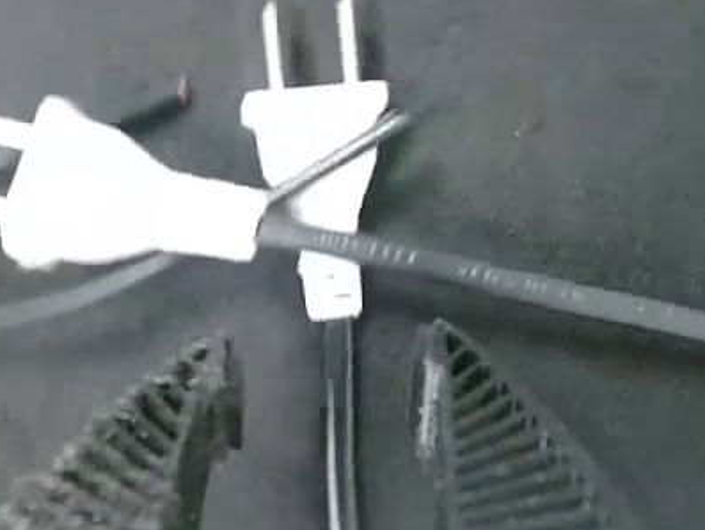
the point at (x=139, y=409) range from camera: 10.7 centimeters
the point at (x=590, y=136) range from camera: 14.2 centimeters
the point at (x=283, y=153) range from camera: 13.7 centimeters
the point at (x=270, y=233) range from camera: 13.5 centimeters
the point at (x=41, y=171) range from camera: 12.9 centimeters
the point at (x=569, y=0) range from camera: 14.2 centimeters
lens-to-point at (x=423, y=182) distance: 14.2 centimeters
